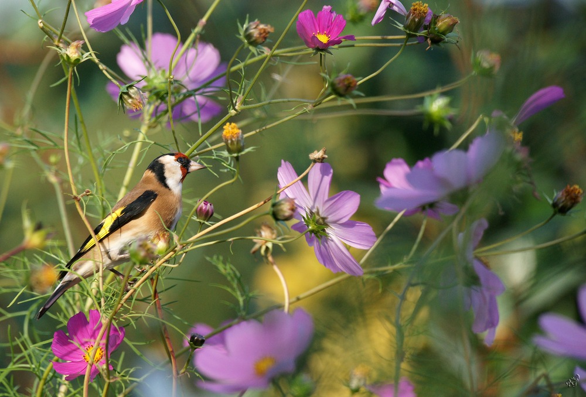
Lengthwise, the pale purple cosmos flower at pixel (438, 177) comes in at around 59 mm.
Lengthwise, the goldfinch comes in at around 139 mm.
Between the goldfinch and the pale purple cosmos flower at pixel (438, 177), the lens is nearest to the pale purple cosmos flower.
